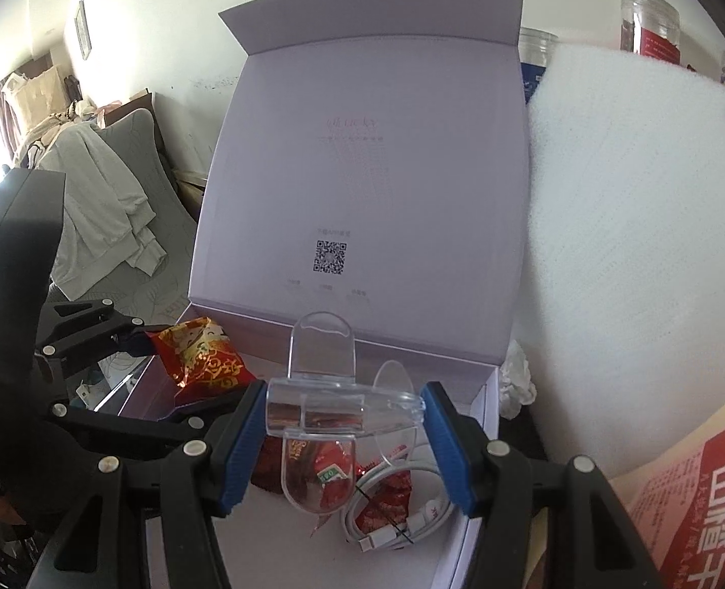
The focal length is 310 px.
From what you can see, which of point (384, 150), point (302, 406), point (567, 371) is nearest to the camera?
point (302, 406)

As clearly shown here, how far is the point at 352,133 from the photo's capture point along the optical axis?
0.180 m

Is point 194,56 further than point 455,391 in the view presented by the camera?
Yes

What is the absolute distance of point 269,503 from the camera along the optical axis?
0.162m

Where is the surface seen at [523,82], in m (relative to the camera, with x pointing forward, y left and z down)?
(0.156, -0.113, -0.146)

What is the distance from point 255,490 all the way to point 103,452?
0.375 ft

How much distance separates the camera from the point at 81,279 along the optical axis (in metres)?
0.536

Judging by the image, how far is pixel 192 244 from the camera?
2.456 ft

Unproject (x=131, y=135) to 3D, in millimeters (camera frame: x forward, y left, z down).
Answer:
(571, 598, -430)

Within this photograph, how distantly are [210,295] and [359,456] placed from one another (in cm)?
15.2

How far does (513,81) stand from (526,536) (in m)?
0.231

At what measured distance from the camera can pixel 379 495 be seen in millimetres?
149

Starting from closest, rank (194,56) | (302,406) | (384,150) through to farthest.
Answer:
(302,406) → (384,150) → (194,56)

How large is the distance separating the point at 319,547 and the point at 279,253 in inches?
7.43

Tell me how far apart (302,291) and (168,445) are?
118 mm

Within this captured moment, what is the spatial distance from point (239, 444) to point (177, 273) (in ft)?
2.568

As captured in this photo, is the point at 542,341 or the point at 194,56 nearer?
the point at 542,341

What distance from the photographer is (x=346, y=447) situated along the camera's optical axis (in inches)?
6.71

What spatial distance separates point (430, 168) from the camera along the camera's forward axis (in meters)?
0.169

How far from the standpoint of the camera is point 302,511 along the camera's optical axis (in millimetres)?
157

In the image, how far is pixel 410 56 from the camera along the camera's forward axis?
170 millimetres

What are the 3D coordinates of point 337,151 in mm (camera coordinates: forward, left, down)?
(182, 15, -91)

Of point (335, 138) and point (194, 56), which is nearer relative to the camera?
point (335, 138)
